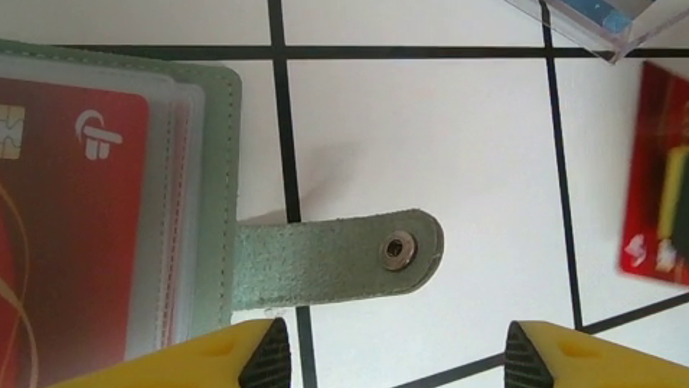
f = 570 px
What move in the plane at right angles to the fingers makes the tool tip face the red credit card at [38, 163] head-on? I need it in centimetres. To center the red credit card at [38, 163] on the tool axis, the gripper moves 7.4 cm to the left and 1.6 cm up.
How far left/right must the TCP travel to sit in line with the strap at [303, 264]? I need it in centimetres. The lateral move that lines the hand up with the strap at [303, 264] is 2.4 cm to the left.
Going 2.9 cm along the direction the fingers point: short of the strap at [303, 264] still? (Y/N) Y
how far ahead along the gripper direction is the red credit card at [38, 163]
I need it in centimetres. Looking down the gripper's axis, the fingertips are behind the red credit card at [38, 163] by 3.3 cm.
